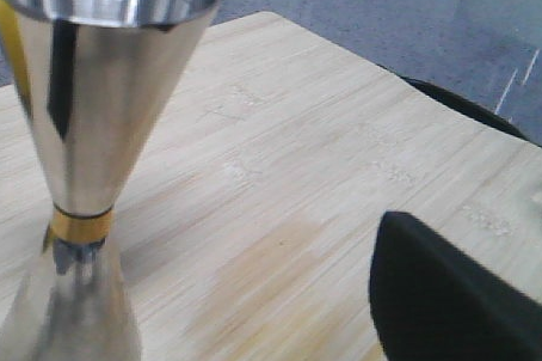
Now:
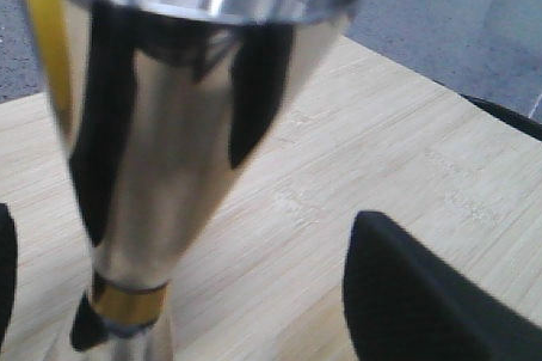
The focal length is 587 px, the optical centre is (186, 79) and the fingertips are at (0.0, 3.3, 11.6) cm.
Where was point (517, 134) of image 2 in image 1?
[445, 110]
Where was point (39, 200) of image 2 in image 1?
[23, 169]
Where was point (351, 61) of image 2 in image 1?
[304, 49]
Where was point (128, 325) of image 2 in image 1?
[79, 244]
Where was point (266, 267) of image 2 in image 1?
[212, 219]
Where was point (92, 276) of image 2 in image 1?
[53, 208]
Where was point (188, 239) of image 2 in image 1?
[119, 181]
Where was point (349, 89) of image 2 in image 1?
[299, 73]
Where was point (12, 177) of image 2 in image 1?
[0, 151]
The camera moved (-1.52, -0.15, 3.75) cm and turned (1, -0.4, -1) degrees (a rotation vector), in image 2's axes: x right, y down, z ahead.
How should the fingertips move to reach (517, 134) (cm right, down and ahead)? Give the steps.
Same point in image 1: (445, 110)
Lens distortion: small
Corrected for the turn = (445, 110) rotated by (-1, 0.4, 1) degrees = (450, 125)
Shift in x = 450 - 517 = -67 px
Pixels from centre = 450 - 186 = 264 px
Depth = (focal length · move right - pixels from centre · move ahead) / shift = (587 · (-1.52) - 264 · 3.75) / (-67) = (-892.24 - 990) / (-67) = -1882.24 / (-67) = 28.1 cm
Right of the camera ≈ 15.6 cm
Down from the camera ≈ 2.6 cm
Offset = (right, down, depth) - fingertips = (15.6, 2.6, 28.1) - (0.0, 3.3, 11.6) = (15.6, -0.7, 16.5) cm
Would the fingertips close on that exact spot? no
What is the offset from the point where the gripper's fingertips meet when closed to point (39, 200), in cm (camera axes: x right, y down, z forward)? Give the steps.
Same point in image 1: (23, 169)
Lens distortion: small
Corrected for the turn = (23, 169) rotated by (-1, 0.4, 1) degrees = (25, 177)
Shift in y = 177 - 200 = -23 px
Pixels from centre = 177 - 79 = 98 px
Depth = (focal length · move down - pixels from centre · move ahead) / shift = (587 · (-0.15) - 98 · 3.75) / (-23) = (-88.05 - 367.5) / (-23) = -455.55 / (-23) = 19.8 cm
Right of the camera = (x - centre x) · depth / focal length = (39 - 186) · 19.8 / 587 = -5.0 cm
Down from the camera = (y - centre y) · depth / focal length = (200 - 79) · 19.8 / 587 = 4.1 cm
Offset = (right, down, depth) - fingertips = (-5.0, 4.1, 19.8) - (0.0, 3.3, 11.6) = (-5.0, 0.8, 8.2) cm
Would the fingertips close on that exact spot? no
